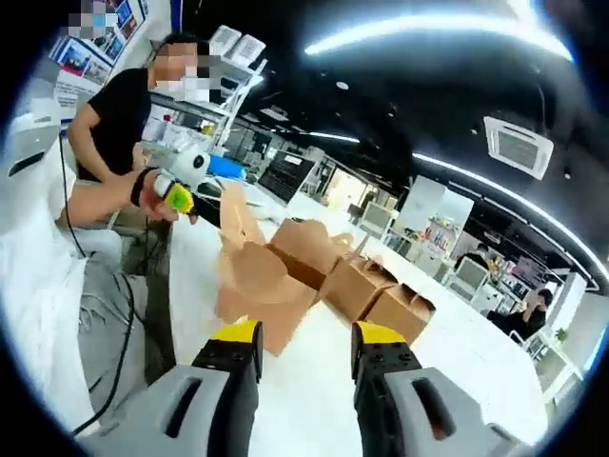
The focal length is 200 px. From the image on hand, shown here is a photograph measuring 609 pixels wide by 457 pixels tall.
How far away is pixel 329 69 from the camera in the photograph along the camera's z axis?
95.61 inches

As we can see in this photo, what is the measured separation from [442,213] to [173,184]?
14.586ft

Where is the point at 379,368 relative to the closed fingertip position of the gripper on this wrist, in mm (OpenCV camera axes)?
(16, -3, -69)

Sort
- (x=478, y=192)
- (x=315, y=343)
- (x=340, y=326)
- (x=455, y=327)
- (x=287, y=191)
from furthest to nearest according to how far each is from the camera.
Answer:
(x=478, y=192) → (x=287, y=191) → (x=455, y=327) → (x=340, y=326) → (x=315, y=343)

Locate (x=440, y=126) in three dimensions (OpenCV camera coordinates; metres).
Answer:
(2.131, -1.671, 2.390)

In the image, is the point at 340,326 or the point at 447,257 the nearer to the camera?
the point at 340,326

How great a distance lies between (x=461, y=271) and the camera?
6.376 feet

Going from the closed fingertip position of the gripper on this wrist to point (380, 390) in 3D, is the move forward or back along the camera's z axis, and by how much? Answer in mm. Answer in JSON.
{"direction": "back", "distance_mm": 79}

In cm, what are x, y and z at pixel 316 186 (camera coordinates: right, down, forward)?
(24.8, -125.3, 565.2)

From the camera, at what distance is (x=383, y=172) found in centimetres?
520.1

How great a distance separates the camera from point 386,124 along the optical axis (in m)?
3.395

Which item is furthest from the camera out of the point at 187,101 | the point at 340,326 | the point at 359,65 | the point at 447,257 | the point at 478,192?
the point at 478,192

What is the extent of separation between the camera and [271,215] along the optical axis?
0.664 m

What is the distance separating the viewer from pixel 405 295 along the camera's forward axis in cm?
30.6

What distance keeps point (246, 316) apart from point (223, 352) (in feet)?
0.453

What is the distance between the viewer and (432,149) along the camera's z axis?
3233 mm

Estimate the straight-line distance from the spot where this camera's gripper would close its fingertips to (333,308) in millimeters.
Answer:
235

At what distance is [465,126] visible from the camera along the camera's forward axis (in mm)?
1915

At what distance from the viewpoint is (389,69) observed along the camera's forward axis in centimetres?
183.4

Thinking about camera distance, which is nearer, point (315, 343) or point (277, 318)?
point (277, 318)

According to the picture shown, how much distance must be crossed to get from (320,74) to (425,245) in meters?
3.527

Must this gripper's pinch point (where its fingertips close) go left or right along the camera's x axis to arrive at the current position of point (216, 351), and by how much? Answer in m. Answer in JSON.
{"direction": "left", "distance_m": 0.053}

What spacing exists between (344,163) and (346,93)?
2.621 m

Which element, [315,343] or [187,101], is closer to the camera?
[315,343]

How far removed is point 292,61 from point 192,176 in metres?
3.564

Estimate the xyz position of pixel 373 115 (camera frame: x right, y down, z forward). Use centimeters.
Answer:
(129.0, -224.2, 333.0)

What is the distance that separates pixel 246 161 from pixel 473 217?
21.455 feet
